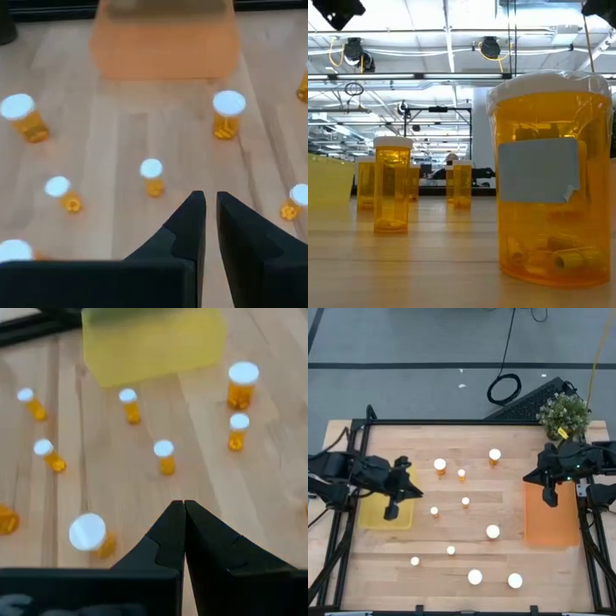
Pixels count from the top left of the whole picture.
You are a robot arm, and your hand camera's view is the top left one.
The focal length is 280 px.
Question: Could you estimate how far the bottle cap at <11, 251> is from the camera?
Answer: Approximately 29.3 cm.

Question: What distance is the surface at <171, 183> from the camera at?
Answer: Its depth is about 38.9 cm.

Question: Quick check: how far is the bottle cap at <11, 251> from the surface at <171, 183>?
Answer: They're about 20.1 cm apart.

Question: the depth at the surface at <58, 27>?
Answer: It's 61.6 cm away.

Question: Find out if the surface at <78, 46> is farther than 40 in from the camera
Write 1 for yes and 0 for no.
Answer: 0

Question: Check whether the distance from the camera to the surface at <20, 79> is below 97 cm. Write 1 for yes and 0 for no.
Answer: 1

